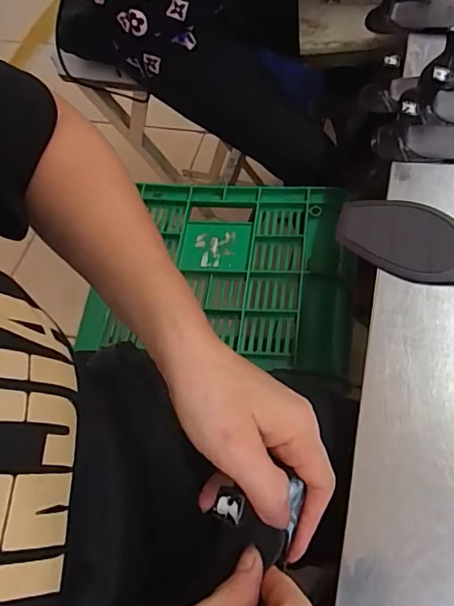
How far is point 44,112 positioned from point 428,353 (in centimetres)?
32.8

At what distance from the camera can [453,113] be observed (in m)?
0.471

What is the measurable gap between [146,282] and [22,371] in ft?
0.317

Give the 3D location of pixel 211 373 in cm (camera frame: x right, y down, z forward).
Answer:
(-0.5, 3.7, 26.8)

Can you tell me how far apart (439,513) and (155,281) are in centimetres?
24.6

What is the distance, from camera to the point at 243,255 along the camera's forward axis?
2.409 feet

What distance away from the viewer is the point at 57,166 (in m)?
0.336

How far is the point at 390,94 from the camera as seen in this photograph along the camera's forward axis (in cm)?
49.6

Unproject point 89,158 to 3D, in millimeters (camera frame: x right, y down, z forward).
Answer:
(-88, -99, 349)

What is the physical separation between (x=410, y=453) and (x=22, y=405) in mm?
259

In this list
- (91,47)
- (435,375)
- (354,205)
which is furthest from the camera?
(91,47)

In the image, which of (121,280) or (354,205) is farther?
(354,205)

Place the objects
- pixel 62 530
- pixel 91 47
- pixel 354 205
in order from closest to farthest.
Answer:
pixel 62 530
pixel 354 205
pixel 91 47

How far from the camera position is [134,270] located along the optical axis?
308mm

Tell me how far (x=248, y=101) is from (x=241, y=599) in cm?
81.6

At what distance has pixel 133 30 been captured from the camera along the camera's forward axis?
824mm

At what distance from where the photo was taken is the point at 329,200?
0.731m

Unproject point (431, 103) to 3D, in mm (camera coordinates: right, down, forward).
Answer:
(213, -206, 473)

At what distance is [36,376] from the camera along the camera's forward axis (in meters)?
0.231

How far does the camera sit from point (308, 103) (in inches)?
33.87

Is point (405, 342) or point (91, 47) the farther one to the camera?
point (91, 47)

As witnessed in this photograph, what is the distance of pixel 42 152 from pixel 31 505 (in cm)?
22.2
